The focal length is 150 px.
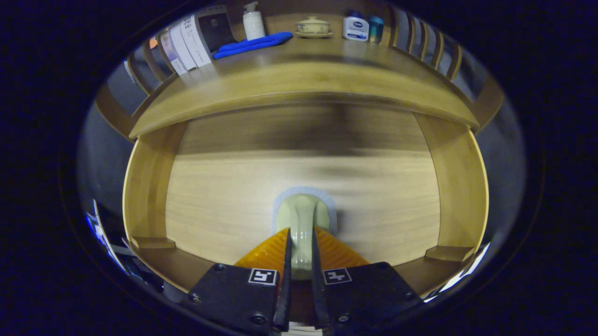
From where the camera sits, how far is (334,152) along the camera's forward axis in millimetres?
202

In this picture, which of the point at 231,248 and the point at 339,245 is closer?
the point at 339,245

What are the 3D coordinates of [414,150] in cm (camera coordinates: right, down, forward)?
(18.7, -3.8, 19.8)

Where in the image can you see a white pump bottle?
(253, 21)

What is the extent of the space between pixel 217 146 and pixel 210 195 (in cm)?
9.2

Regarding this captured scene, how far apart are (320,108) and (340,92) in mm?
146

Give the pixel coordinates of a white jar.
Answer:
[356, 28]

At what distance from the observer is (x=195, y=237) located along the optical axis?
161 millimetres

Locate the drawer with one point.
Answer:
[145,186]

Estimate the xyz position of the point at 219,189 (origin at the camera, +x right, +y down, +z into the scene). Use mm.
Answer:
(-118, 30, 189)

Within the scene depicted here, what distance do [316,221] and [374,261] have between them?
0.375ft

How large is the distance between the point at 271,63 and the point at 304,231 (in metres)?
0.208

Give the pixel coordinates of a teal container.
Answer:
(376, 28)

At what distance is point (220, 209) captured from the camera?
0.583 ft

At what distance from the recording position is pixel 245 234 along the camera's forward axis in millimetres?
165

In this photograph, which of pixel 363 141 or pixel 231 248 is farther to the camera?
pixel 363 141

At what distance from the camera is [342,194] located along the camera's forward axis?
0.179 meters

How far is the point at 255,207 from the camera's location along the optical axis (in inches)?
7.03

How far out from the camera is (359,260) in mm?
77

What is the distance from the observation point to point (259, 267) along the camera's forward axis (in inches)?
2.80

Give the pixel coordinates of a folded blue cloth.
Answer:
(255, 44)

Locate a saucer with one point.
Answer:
(314,35)
